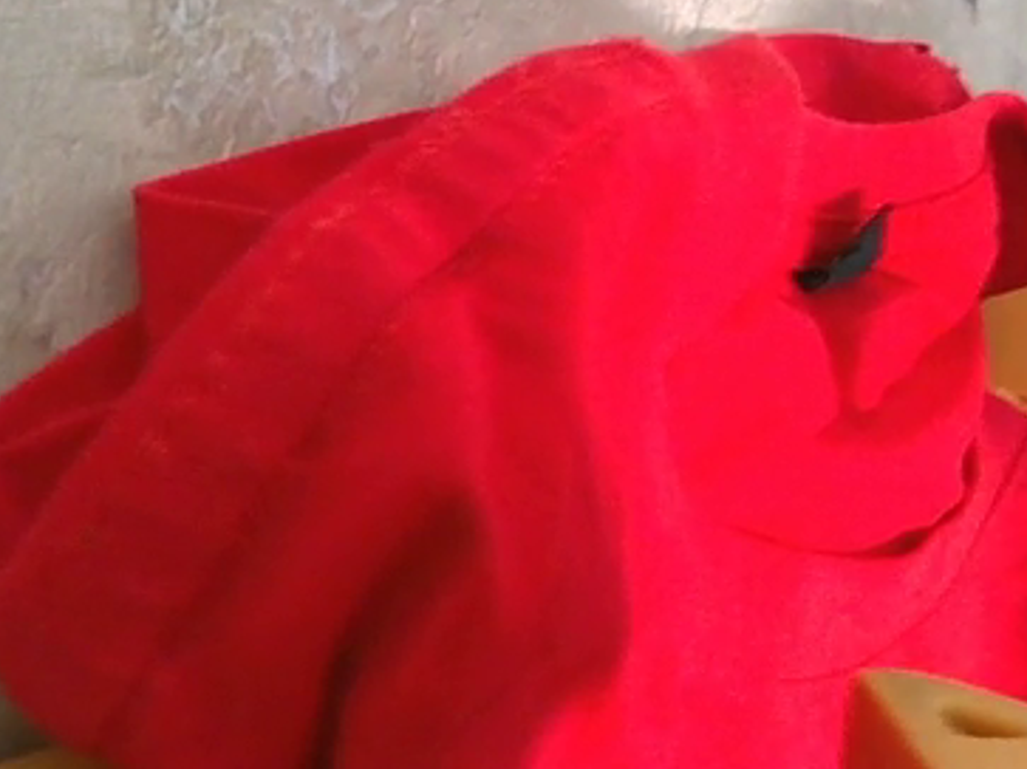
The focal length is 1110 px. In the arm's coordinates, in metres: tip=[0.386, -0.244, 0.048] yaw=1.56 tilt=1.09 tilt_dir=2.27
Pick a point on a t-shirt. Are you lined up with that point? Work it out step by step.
T-shirt: pixel (482, 513)
Where the gripper would land if lowered vertically: (308, 685)
Offset right in the image ≈ -0.018 m, after correcting for the viewing angle (in raw pixels, the point is right of the landing spot)
Offset up in the image ≈ 0.018 m
Image right, in the arm's axes = (cos(yaw), sin(yaw)) = (cos(1.56), sin(1.56)) = (0.011, 1.000)
Image up, in the arm's axes = (-sin(yaw), cos(yaw)) = (-1.000, 0.011)
Move = offset right × image right + offset up × image up = -0.018 × (0.011, 1.000) + 0.018 × (-1.000, 0.011) = (-0.018, -0.018) m
Goal = tip + move = (0.386, -0.244) + (-0.018, -0.018) = (0.368, -0.262) m
Distance to move = √((-0.018)² + (-0.018)²) = 0.025 m
Lined up (within 0.02 m)? 0.025 ≥ 0.02, so no
